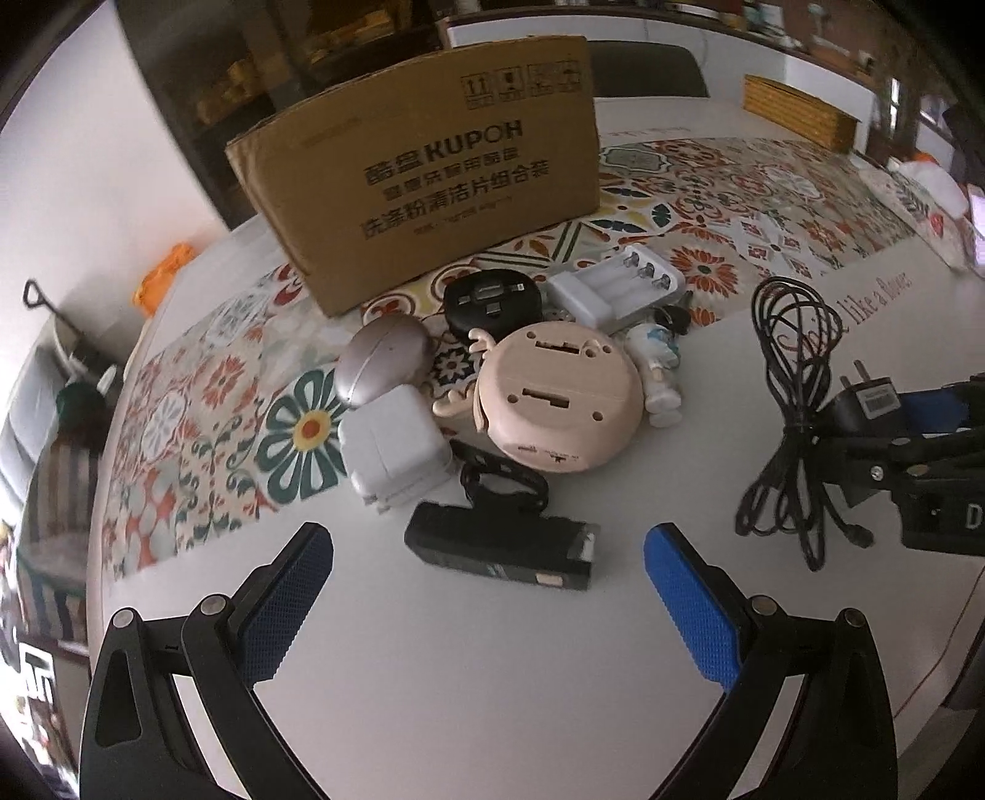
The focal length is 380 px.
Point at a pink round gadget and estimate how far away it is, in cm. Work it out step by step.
Pixel: (559, 392)
Opposite edges: (472, 400), (642, 393)
Apparent size = sqrt((642 - 472)**2 + (400 - 393)**2) = 170 px
Real size ~ 7.0 cm
Depth = focal length * real size / apparent size = 380 * 7.0 / 170 = 15.6 cm
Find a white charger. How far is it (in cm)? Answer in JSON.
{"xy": [394, 448], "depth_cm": 15.4}
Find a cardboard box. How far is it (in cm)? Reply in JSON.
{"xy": [408, 168], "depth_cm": 18.3}
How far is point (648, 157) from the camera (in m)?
0.322
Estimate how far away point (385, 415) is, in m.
0.163
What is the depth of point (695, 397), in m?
0.168
